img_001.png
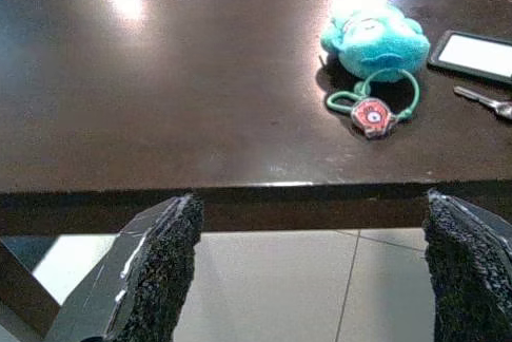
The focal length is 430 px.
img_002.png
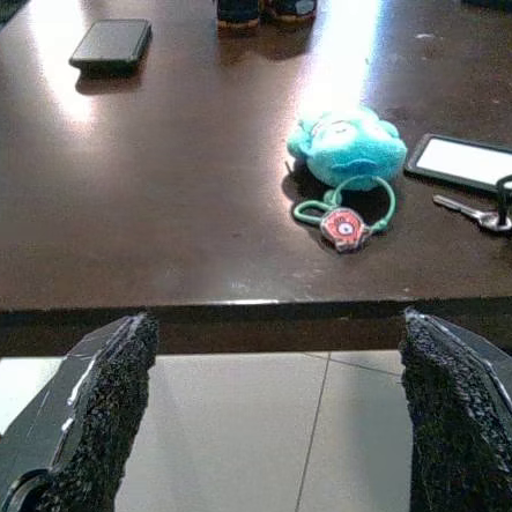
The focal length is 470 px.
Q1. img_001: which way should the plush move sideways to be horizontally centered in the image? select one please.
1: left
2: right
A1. 1: left

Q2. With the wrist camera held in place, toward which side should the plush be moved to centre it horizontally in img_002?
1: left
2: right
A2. 1: left

